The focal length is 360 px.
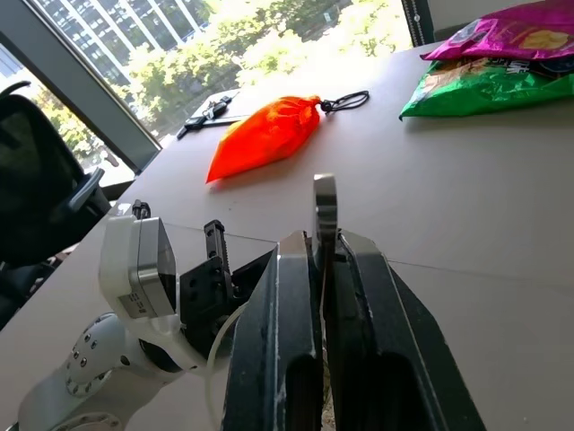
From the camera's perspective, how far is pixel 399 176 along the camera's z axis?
0.396 meters

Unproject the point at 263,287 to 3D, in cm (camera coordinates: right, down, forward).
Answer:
(-0.5, 1.4, 7.2)

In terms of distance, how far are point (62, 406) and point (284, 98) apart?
1.490ft

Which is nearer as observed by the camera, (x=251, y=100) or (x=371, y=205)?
(x=371, y=205)

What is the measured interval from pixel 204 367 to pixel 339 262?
0.187 meters

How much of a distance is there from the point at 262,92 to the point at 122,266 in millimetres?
646

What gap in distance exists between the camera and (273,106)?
530mm

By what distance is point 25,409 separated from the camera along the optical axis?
244 millimetres

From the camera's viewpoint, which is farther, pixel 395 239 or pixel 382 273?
pixel 395 239

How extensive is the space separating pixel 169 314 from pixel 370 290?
157 mm

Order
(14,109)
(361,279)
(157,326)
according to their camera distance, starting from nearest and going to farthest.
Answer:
(361,279), (157,326), (14,109)

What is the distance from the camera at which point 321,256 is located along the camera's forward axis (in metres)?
0.072

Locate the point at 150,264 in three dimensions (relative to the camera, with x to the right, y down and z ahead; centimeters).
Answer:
(-7.0, 2.3, 18.2)

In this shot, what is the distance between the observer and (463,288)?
28.0cm

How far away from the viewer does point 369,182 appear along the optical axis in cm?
41.3

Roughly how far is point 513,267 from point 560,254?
32 millimetres

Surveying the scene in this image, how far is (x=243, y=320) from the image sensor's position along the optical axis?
66mm

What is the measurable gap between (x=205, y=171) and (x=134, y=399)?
44.6cm

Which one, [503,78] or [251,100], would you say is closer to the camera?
[503,78]

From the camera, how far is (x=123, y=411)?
0.249m

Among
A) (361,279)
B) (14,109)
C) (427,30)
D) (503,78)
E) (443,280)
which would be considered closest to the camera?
(361,279)

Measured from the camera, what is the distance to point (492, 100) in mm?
378

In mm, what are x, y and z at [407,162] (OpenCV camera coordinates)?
(137, -66, 405)
